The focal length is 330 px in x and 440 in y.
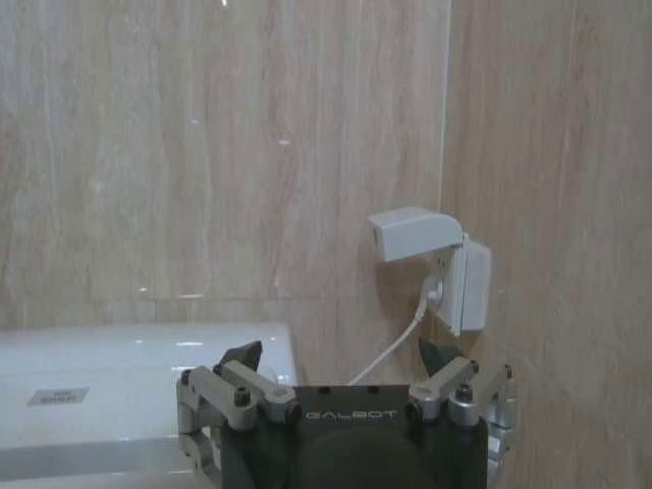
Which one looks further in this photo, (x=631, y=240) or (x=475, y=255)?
(x=475, y=255)

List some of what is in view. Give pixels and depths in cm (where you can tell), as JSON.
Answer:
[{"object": "tank", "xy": [143, 378]}, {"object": "white wall socket box", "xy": [436, 265], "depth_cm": 49.3}]

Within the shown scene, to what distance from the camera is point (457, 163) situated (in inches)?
20.91

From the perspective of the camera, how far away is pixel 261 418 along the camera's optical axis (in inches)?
4.90

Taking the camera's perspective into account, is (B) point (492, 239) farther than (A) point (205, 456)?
Yes

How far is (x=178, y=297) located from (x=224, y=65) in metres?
0.28

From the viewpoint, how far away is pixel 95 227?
50.1 cm

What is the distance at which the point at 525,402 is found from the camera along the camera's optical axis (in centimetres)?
39.8

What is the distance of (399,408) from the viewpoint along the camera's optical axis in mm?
130

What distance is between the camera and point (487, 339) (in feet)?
1.54

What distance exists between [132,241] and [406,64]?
18.64 inches

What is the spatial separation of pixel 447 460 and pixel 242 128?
456 millimetres

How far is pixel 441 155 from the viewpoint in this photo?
52.9 centimetres

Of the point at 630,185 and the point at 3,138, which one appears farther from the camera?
the point at 3,138

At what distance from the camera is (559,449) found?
13.76 inches

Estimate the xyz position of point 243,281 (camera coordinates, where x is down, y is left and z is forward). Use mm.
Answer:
(40, 140, 537)

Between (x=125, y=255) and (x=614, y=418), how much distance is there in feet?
2.03

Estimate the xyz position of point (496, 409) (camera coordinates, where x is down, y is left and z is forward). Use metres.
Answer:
(0.055, -0.077, 0.152)
